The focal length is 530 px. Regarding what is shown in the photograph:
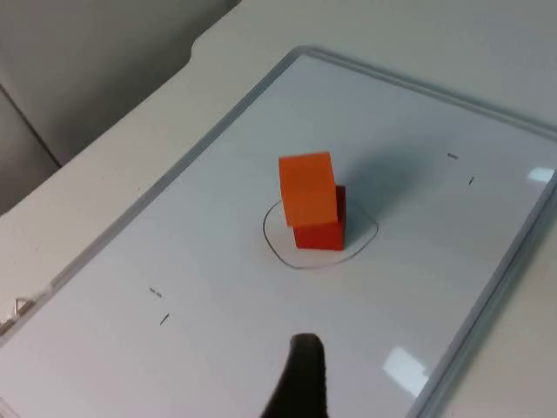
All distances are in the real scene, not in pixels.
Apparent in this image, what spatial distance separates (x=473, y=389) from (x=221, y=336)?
0.231m

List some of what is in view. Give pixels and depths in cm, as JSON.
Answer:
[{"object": "orange cube", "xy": [305, 190], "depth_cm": 47.9}, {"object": "red cube", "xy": [320, 232], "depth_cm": 53.1}]

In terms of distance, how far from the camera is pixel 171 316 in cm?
53.8

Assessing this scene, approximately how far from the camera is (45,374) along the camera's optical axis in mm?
521

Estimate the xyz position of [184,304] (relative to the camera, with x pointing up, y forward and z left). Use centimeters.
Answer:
(-8.7, 54.4, 9.9)

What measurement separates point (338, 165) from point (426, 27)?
285mm

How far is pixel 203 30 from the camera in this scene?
0.868 meters

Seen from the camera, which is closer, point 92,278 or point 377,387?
point 377,387

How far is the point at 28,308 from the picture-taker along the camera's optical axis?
22.46 inches

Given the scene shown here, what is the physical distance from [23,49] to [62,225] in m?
0.220

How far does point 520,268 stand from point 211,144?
384 mm

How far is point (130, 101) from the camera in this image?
820 mm

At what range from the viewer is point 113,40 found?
0.745 m

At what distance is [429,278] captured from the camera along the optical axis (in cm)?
52.4

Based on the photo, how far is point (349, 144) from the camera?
642mm

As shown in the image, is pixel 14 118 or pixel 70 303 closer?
pixel 70 303

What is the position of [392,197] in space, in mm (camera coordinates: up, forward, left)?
(24, 587, -123)

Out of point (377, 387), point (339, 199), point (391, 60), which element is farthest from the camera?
point (391, 60)
